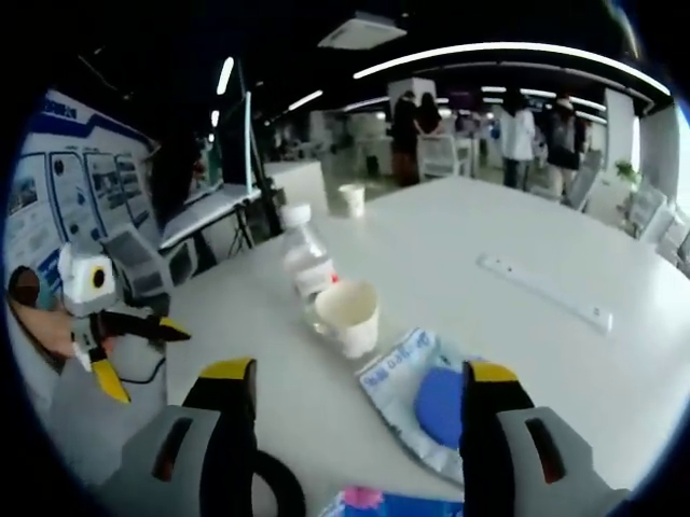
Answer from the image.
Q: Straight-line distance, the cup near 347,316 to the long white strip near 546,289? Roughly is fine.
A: 35 centimetres
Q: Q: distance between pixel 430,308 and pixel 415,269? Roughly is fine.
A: 10 centimetres
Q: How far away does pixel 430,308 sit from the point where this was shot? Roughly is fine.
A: 32 centimetres
